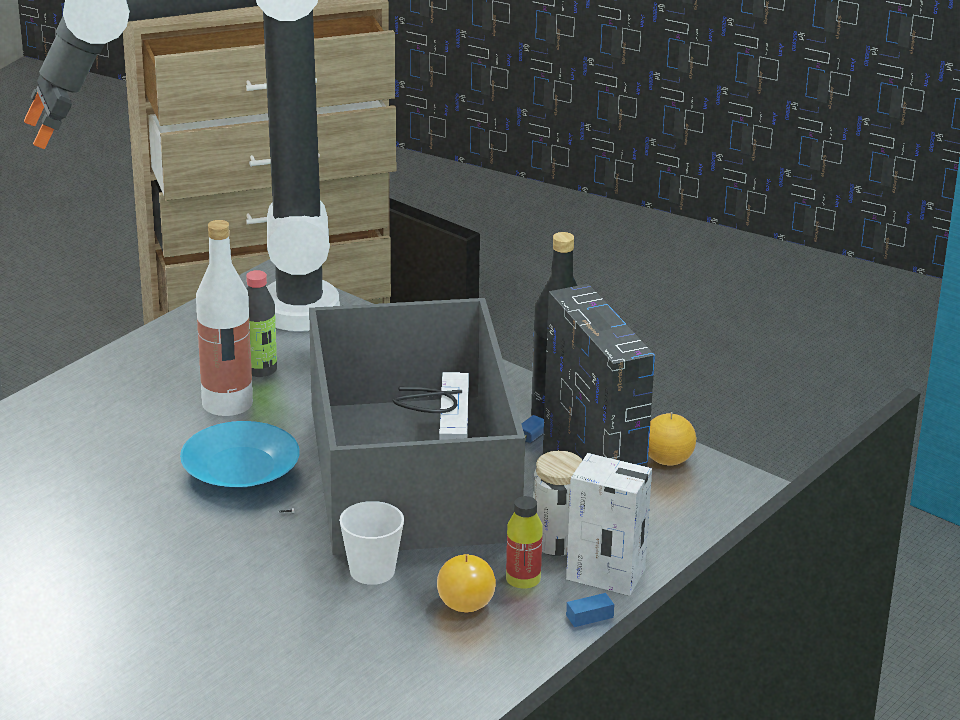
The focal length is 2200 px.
**Question:** Which one is closer up, the bottle seen at (261, 325) or the box seen at (608, 523)? Tell me briefly.
**Answer:** The box is nearer.

**Question:** Next: depth of pixel (235, 222) minus depth of pixel (484, 569). Give it in metres. Roughly is fine. Tell me briefly.
**Answer:** It's 1.9 m deeper.

**Question:** From the camera, how far is the plate seen at (239, 454) in metres? Roughly is fine. Tell me briefly.
**Answer:** Maybe 3.2 m.

